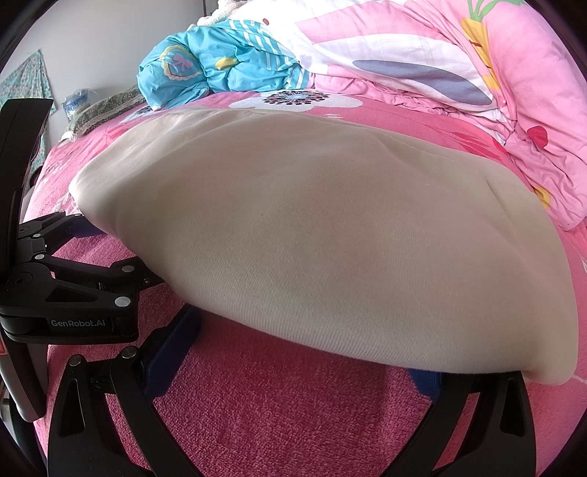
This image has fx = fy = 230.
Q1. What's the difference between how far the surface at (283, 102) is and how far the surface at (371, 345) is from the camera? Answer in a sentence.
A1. The extra depth of the surface at (283, 102) over the surface at (371, 345) is 31.5 cm.

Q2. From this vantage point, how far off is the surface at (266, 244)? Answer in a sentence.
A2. Looking through the camera, the surface at (266, 244) is about 7.8 cm away.

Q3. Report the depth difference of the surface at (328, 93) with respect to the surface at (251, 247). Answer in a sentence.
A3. The surface at (328, 93) is farther from the camera than the surface at (251, 247) by 34.2 cm.

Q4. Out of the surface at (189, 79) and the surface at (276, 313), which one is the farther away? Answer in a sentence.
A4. Seen from the camera, of the surface at (189, 79) and the surface at (276, 313) the further one is the surface at (189, 79).

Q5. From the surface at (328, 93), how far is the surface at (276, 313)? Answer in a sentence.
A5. The Euclidean distance from the surface at (328, 93) to the surface at (276, 313) measures 51.7 cm.

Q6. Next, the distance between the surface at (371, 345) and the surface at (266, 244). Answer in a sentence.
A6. Taking depth into account, the surface at (371, 345) and the surface at (266, 244) are 4.8 cm apart.

